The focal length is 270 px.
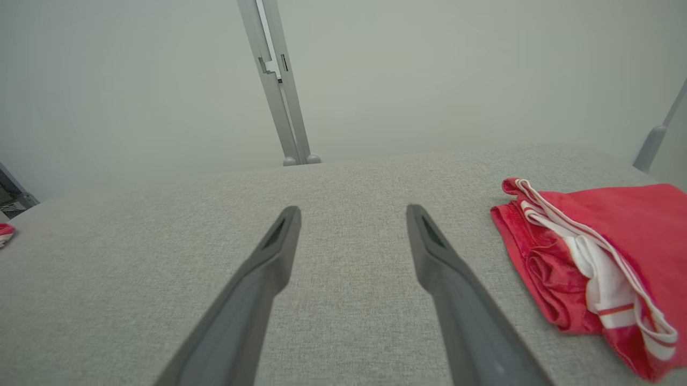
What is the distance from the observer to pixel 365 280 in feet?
0.772

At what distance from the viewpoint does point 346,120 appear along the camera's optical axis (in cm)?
69.8

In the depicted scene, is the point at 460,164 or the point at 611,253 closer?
the point at 611,253

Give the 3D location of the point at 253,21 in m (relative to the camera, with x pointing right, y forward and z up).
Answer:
(-0.198, 0.582, 0.380)

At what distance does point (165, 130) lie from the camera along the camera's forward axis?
736 millimetres

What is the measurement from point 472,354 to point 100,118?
100.8 centimetres

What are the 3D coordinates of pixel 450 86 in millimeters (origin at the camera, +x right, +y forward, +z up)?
(259, 634, 256)

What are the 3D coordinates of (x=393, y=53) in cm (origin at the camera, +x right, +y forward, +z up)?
(11.7, 60.2, 31.7)

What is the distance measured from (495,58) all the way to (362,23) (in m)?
0.314

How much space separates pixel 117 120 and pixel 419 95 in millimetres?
825

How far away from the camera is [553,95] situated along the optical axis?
2.074 ft

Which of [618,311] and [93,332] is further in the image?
[93,332]

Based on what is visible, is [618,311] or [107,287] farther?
[107,287]

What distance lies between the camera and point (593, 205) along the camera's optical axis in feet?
0.821

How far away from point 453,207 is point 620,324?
0.540 feet

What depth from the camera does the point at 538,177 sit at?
33.4 cm

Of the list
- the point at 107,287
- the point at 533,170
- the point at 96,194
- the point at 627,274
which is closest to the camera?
the point at 627,274

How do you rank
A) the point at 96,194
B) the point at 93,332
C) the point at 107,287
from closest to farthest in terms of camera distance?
the point at 93,332 → the point at 107,287 → the point at 96,194

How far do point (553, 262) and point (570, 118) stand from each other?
67.2 cm

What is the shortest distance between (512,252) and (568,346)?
0.080 meters

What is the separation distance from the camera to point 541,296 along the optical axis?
0.648ft

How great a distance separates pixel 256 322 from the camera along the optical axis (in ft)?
0.225

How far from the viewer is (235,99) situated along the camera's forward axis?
68.0 cm
